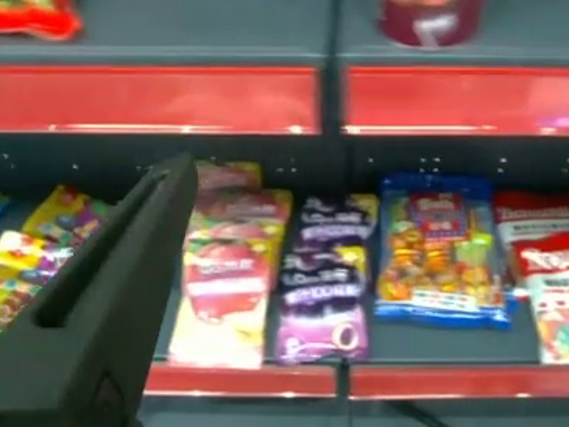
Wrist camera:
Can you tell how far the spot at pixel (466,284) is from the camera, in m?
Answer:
About 0.617 m.
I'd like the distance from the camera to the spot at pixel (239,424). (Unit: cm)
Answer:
About 95.6 cm.
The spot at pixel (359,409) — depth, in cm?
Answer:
About 94.7 cm.
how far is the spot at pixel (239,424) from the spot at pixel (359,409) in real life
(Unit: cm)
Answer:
About 21.7 cm.
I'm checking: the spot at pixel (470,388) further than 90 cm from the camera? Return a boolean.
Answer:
False
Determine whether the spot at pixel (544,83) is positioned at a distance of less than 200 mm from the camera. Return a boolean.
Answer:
False
